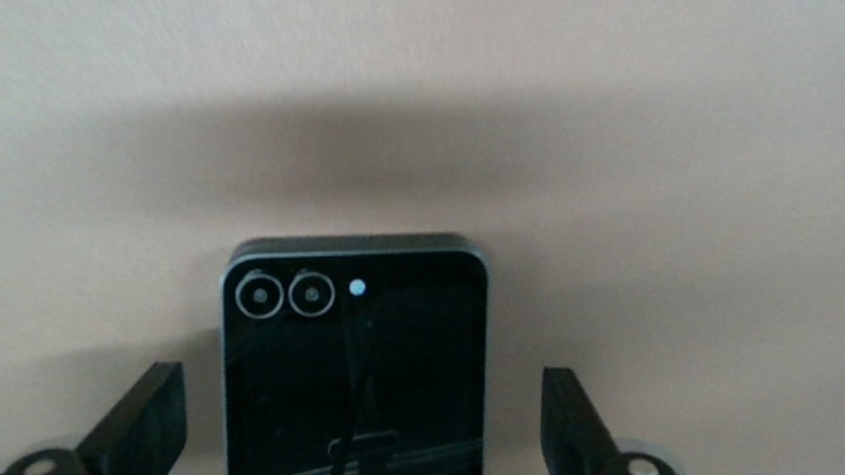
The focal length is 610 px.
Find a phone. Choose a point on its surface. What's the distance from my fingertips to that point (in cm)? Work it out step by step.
Where the fingertips would meet: pixel (365, 379), depth ≈ 16.4 cm
Phone: pixel (355, 335), depth ≈ 16.5 cm
Ahead = object depth - fingertip depth = 16.5 - 16.4 = 0.1 cm
Right of the fingertips ≈ -0.3 cm
Down from the fingertips ≈ -1.2 cm
Straight-line distance = √(ahead² + right² + down²) = √(0.1² + (-0.3)² + (-1.2)²) = 1.2 cm
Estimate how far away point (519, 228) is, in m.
0.19
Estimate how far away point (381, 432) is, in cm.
16.9
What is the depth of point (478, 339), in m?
0.17
